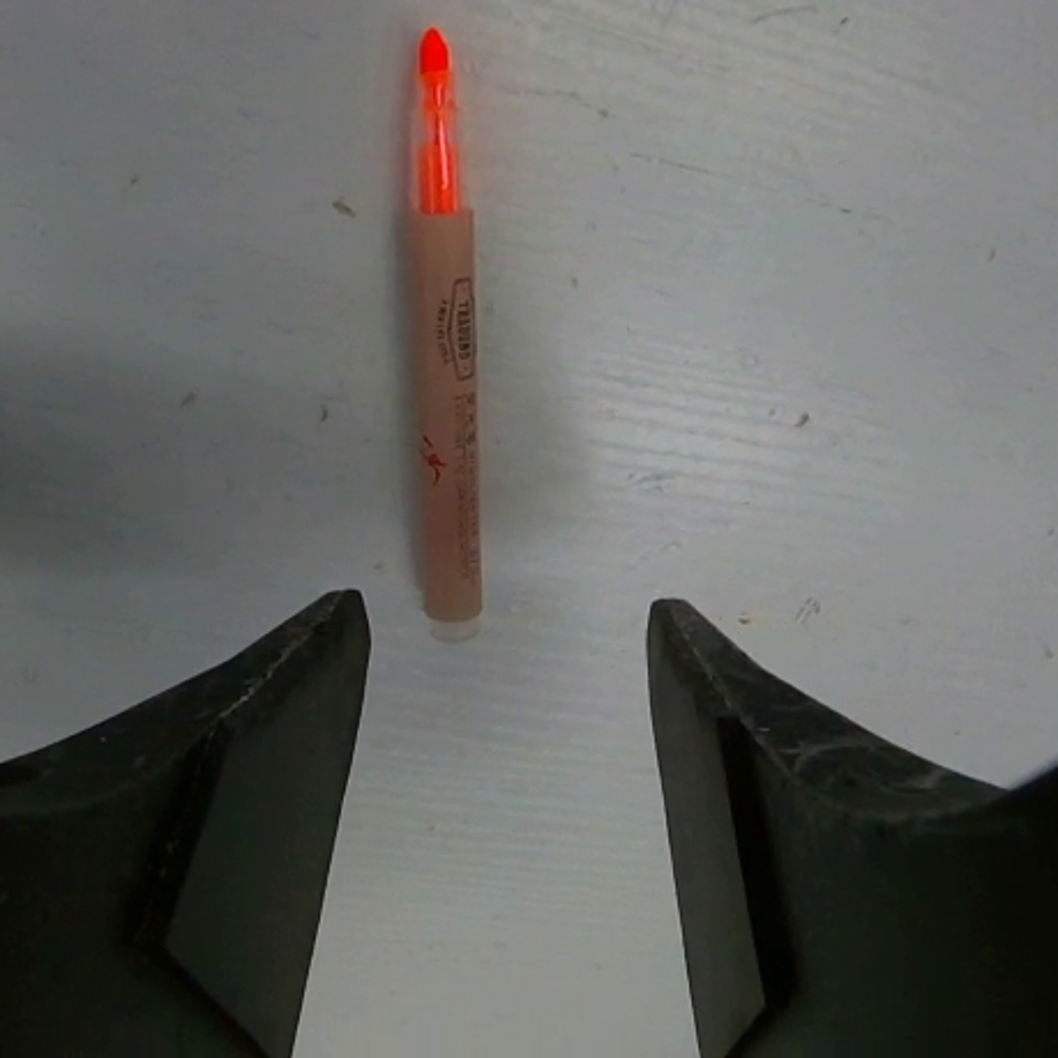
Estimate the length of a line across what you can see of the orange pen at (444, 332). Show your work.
Actual span: about 1.0 cm
Edges: (415, 333), (475, 332)
Span in the image = sqrt((475 - 415)^2 + (333 - 332)^2) = 60 px
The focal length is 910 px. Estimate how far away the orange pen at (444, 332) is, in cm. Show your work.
Depth = focal length * actual span / span in the image = 910 * 1.0 / 60 = 15.2 cm
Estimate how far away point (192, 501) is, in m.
0.17
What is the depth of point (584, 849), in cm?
22.0
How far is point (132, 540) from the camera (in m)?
0.17
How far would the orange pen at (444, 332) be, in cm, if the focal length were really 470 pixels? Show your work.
Depth = focal length * actual span / span in the image = 470 * 1.0 / 60 = 7.8 cm
